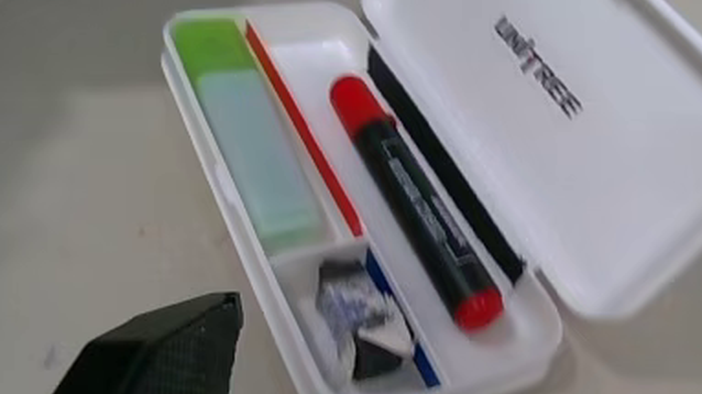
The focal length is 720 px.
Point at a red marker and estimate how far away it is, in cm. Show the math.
Position in the image: (462, 281)
Opposite edges: (395, 213), (436, 189)
Apparent size = √((436 - 395)² + (213 - 189)²) = 48 px
Actual size ≈ 1.7 cm
Depth = focal length × actual size / apparent size = 720 × 1.7 / 48 = 25.5 cm
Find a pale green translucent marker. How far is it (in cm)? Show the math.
Position in the image: (230, 87)
Opposite edges: (219, 144), (279, 117)
Apparent size = √((279 - 219)² + (144 - 117)²) = 66 px
Actual size ≈ 2.5 cm
Depth = focal length × actual size / apparent size = 720 × 2.5 / 66 = 27.3 cm
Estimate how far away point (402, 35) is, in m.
0.304
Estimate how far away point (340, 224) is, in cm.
25.5
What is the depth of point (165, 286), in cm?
23.1
